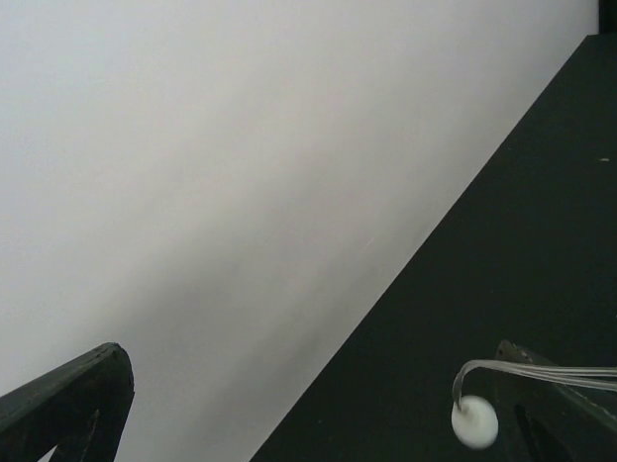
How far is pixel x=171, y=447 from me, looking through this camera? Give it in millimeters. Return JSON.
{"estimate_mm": 377}

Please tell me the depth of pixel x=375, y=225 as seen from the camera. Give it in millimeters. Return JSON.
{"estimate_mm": 469}

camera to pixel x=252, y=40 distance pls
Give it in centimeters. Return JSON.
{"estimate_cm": 31.9}

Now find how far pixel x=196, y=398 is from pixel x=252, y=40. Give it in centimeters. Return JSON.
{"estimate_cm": 33.3}

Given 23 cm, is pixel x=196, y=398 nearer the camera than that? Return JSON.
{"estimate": false}

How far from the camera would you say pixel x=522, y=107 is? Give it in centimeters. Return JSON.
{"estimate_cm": 60.5}

